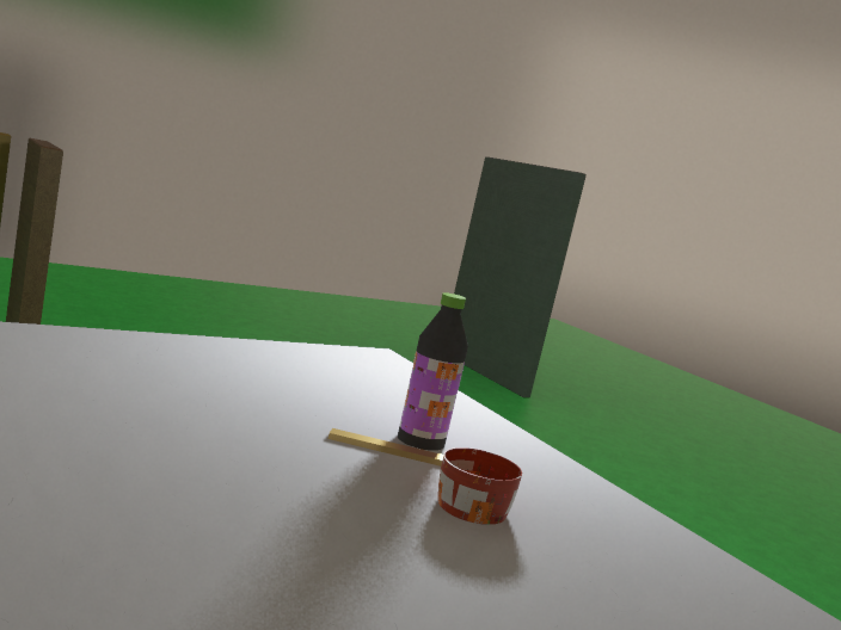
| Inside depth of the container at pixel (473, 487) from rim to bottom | 4.7 cm |
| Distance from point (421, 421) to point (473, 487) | 20.1 cm |
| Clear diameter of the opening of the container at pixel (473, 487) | 8.3 cm |
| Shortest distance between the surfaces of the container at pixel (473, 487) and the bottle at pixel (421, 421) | 11.8 cm |
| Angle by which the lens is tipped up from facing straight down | 80° |
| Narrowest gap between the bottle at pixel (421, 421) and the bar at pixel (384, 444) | 2.4 cm |
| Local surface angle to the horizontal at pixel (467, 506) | 82° |
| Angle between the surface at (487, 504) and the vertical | 6° |
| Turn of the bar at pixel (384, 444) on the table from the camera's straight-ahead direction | 86° |
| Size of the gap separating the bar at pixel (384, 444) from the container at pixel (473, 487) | 6.2 cm |
